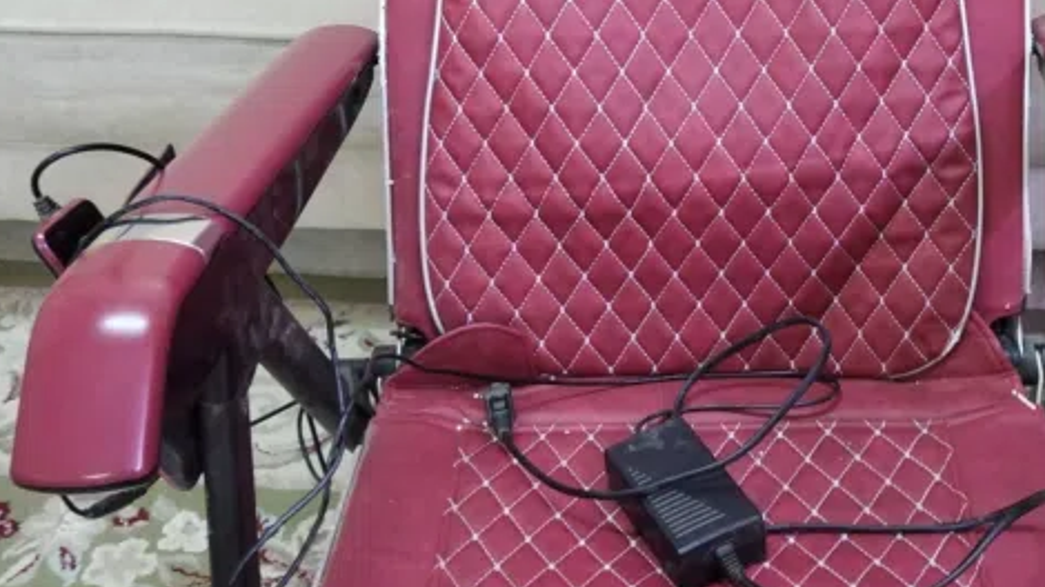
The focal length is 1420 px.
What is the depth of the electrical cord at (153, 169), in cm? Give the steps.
Opposite edges: (29, 181), (175, 158)
Actual size ≈ 8.1 cm
Size in the image = sqrt((175 - 29)^2 + (181 - 158)^2) = 148 px
Depth = focal length * actual size / size in the image = 1420 * 8.1 / 148 = 77.7 cm
